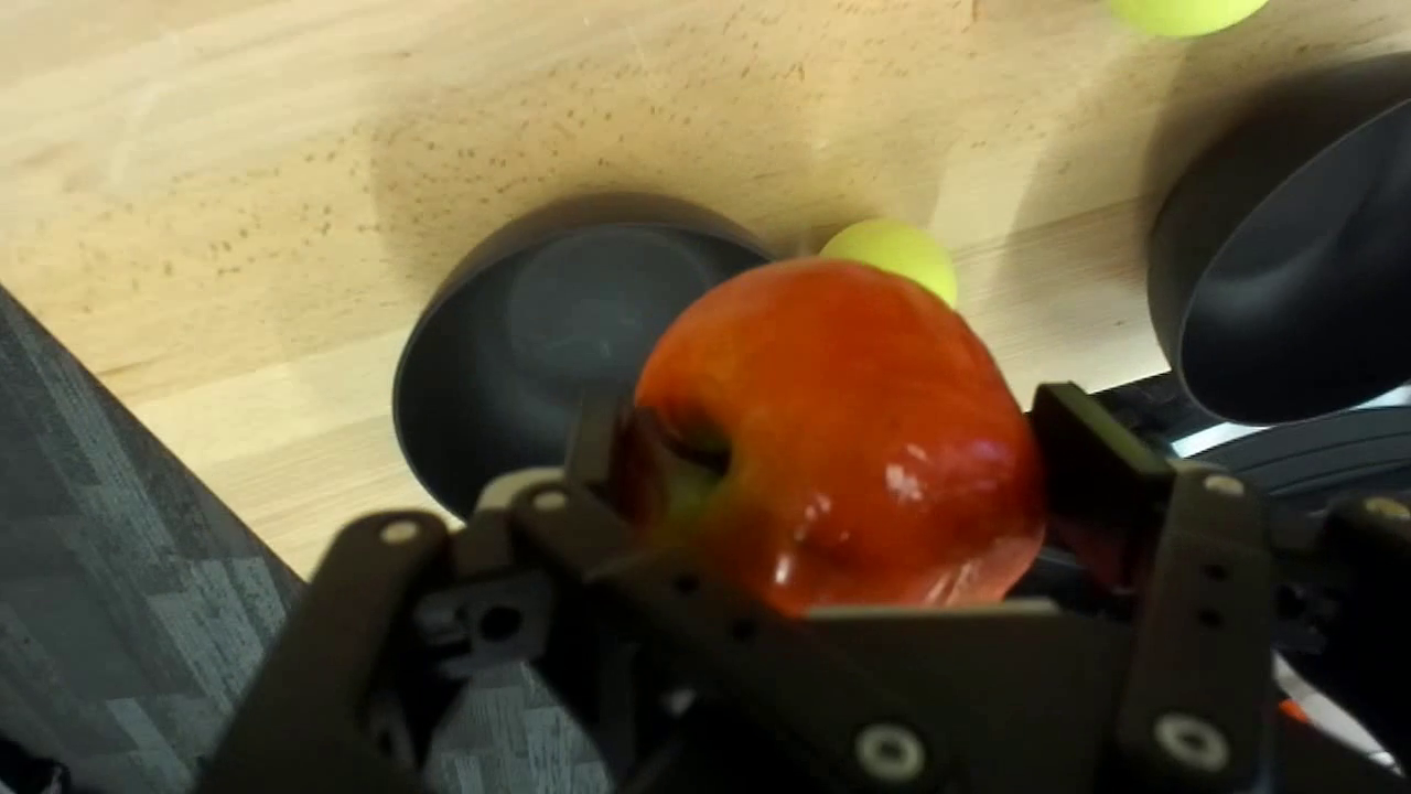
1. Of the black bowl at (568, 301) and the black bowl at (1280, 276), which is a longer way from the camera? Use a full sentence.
Of the black bowl at (568, 301) and the black bowl at (1280, 276), the one farther from the camera is the black bowl at (1280, 276).
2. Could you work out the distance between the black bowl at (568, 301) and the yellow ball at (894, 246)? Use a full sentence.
The segment joining the black bowl at (568, 301) and the yellow ball at (894, 246) has a length of 0.136 m.
